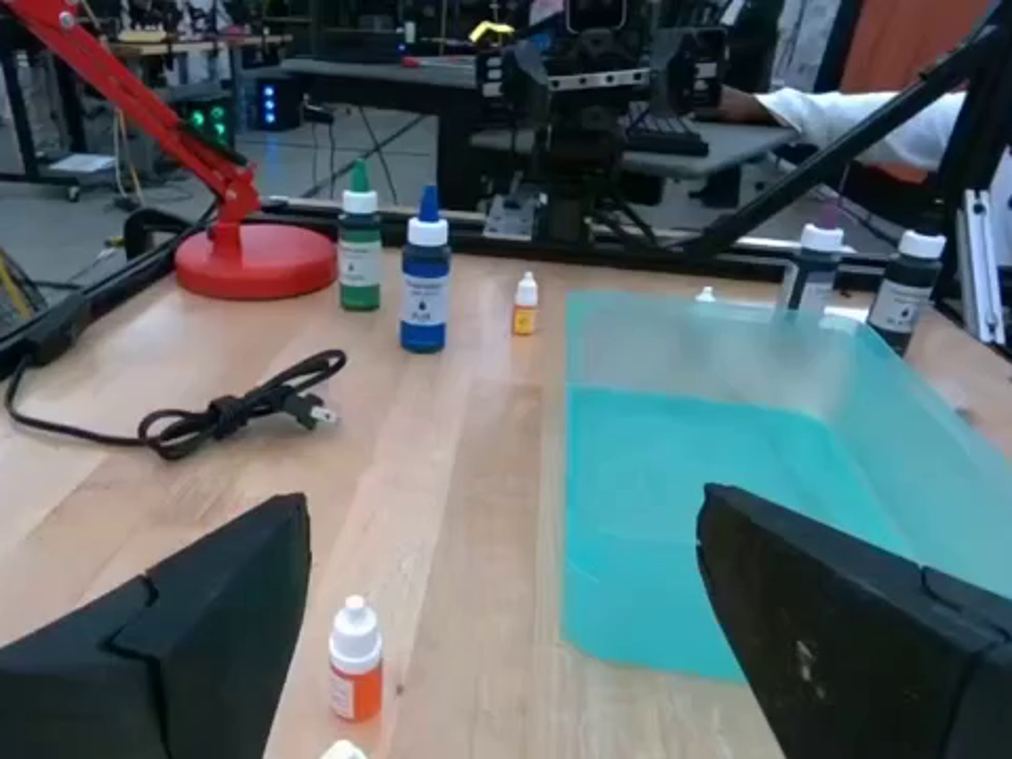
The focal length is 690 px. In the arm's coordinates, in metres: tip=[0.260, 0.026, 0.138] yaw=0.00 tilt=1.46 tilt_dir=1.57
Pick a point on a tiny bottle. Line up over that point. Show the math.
Tiny bottle: pixel (357, 639)
Spot straight below the gripper: below the image
Offset right in the image ≈ -0.031 m
Offset up in the image ≈ 0.085 m
Image right, in the arm's axes = (cos(yaw), sin(yaw)) = (cos(0.00), sin(0.00)) = (1.000, 0.000)
Image up, in the arm's axes = (-sin(yaw), cos(yaw)) = (0.000, 1.000)
Move = offset right × image right + offset up × image up = -0.031 × (1.000, 0.000) + 0.085 × (0.000, 1.000) = (-0.031, 0.085) m
New position = tip + move = (0.260, 0.026) + (-0.031, 0.085) = (0.229, 0.111) m
Length of the move = √((-0.031)² + 0.085²) = 0.090 m
Lined up to begin with (within 0.02 m)? 0.090 ≥ 0.02, so no
